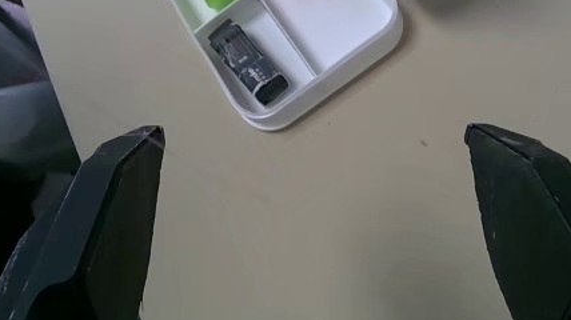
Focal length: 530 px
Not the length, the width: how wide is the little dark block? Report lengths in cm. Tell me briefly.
1.7 cm wide.
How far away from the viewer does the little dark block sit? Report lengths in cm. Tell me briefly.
It's roughly 23.8 cm from the lens.
